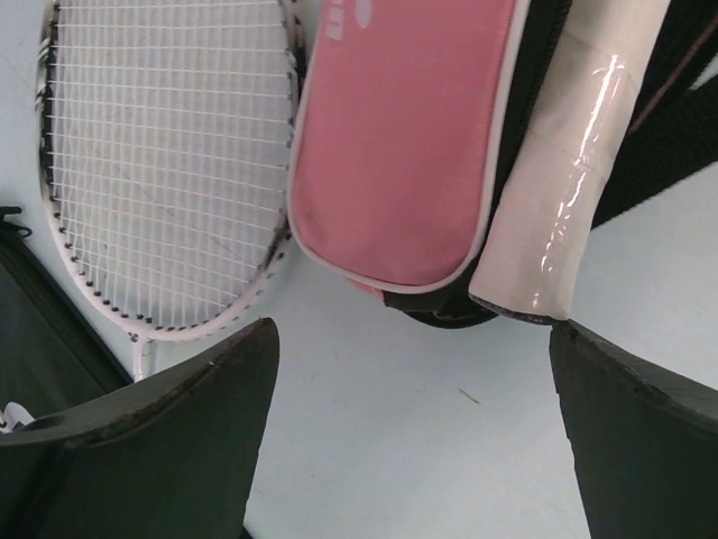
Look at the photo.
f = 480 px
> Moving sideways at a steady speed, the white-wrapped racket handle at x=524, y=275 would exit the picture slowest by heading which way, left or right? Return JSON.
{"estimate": "left"}
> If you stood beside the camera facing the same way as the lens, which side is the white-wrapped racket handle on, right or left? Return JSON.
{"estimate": "right"}
